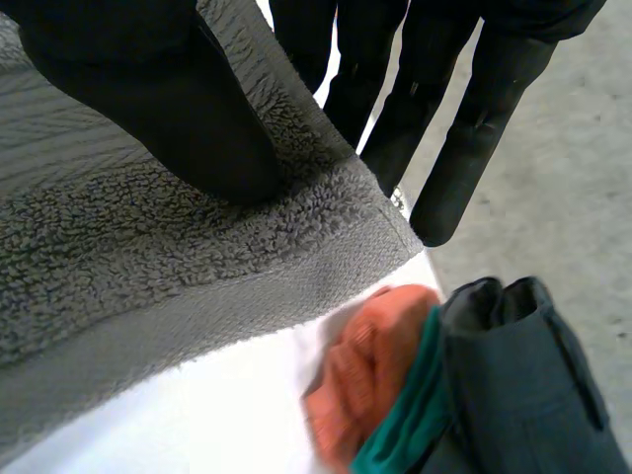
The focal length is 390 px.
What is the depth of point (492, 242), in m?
0.563
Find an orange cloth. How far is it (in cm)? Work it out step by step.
Position in the image: (369, 359)
Opposite edges: (326, 352), (401, 389)
Size in pixels = √((401 - 326)² + (389 - 352)²) = 84 px
Real size ≈ 5.6 cm
Depth = focal length · real size / size in pixels = 390 · 5.6 / 84 = 26.0 cm
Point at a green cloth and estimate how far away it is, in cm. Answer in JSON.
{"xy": [418, 419], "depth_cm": 22.0}
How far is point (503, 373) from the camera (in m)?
0.161
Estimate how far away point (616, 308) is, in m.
0.512
